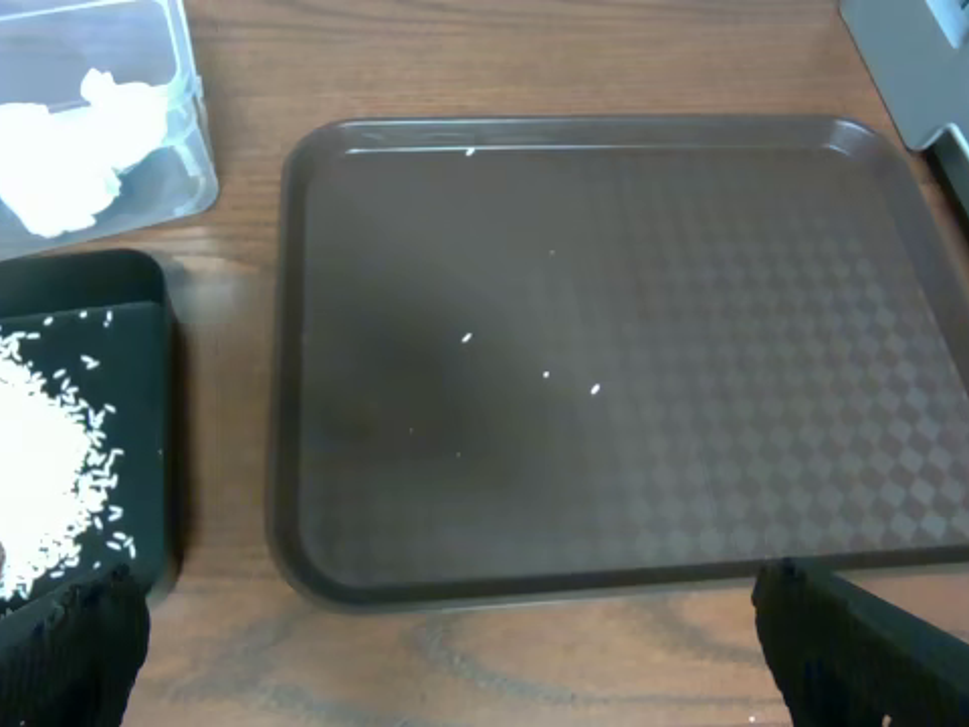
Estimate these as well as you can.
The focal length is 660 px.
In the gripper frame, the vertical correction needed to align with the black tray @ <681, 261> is 4.8 cm down.
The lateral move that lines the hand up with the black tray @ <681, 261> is 14.4 cm to the right.
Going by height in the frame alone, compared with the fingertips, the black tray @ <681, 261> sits higher.
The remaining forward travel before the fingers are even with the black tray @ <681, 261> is 32.0 cm.
